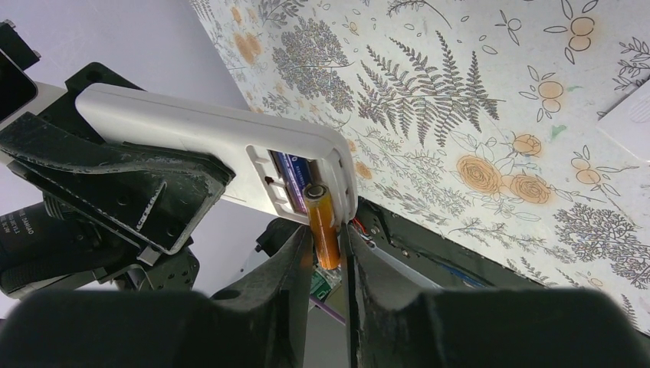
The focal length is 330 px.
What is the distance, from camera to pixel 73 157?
0.156m

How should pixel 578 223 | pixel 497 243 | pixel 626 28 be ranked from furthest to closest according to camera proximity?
pixel 497 243, pixel 578 223, pixel 626 28

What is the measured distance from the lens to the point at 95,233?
0.238m

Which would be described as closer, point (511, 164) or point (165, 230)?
point (165, 230)

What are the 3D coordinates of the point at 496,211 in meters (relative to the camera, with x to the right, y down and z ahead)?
(0.145, 0.021, 0.284)

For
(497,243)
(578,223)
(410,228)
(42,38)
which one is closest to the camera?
(578,223)

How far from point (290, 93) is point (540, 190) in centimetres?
32.0

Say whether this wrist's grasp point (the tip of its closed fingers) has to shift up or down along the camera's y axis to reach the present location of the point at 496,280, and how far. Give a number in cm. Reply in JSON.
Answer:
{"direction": "down", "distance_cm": 8.2}

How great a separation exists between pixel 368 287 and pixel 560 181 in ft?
0.665

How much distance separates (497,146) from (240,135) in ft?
0.641

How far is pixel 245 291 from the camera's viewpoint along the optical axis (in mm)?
71

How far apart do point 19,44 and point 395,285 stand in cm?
24.4

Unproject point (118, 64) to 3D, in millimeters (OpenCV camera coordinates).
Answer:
(-363, -213, 568)

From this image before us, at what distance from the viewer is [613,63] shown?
0.505 feet

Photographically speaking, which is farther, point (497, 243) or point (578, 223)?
point (497, 243)

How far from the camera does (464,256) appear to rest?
0.375 m

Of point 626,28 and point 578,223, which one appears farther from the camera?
point 578,223

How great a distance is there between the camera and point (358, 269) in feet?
0.297

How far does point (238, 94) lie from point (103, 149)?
0.586m

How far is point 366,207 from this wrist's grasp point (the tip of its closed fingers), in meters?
0.341

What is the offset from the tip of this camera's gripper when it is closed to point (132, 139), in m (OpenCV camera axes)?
(-0.089, -0.040, 0.003)

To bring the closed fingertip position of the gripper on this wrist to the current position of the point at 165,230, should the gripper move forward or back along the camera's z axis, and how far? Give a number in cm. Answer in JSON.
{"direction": "forward", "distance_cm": 2.9}

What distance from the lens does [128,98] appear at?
0.462 ft

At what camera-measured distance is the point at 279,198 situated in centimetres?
14.5

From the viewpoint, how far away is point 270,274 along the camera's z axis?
8.6cm

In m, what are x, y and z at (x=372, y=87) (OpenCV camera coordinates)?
(0.040, -0.092, 0.304)
